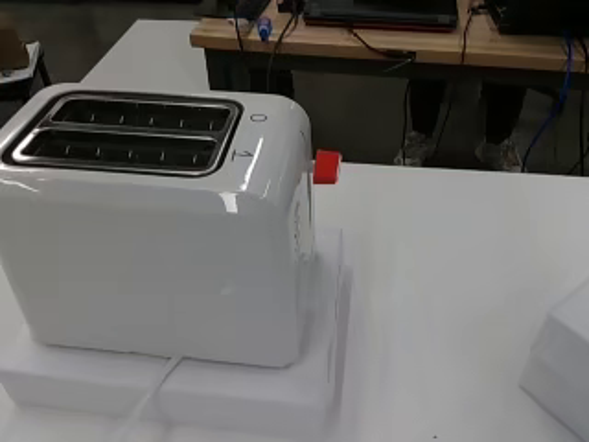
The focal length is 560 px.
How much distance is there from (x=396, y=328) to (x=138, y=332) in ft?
0.838

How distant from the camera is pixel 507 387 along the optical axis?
518 millimetres

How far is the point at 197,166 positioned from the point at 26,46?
195.0 cm

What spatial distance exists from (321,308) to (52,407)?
25.8 cm

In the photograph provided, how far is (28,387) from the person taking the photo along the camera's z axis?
0.489m

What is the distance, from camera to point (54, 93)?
47.1 cm

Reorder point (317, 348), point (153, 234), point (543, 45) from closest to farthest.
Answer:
point (153, 234), point (317, 348), point (543, 45)

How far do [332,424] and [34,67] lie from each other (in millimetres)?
1879

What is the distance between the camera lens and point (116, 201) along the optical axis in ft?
1.248

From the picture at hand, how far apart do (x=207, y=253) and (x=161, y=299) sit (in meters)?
0.067

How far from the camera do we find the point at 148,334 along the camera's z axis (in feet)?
1.515

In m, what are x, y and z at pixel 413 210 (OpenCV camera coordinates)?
(0.145, -0.013, 0.698)

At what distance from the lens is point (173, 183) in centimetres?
37.5

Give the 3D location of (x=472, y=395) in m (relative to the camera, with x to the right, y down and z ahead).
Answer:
(0.159, 0.159, 0.513)

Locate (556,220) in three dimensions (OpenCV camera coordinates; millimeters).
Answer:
(313, -1, 680)

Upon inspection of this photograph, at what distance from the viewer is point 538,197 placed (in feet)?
2.335

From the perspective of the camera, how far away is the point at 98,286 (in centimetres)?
43.3

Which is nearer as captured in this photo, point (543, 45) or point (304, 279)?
point (304, 279)

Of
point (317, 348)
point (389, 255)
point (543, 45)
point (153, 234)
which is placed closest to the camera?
point (153, 234)

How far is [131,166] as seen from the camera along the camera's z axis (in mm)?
393

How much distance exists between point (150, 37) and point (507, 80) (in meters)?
1.129

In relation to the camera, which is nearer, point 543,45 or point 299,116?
point 299,116

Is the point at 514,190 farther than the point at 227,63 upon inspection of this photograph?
No
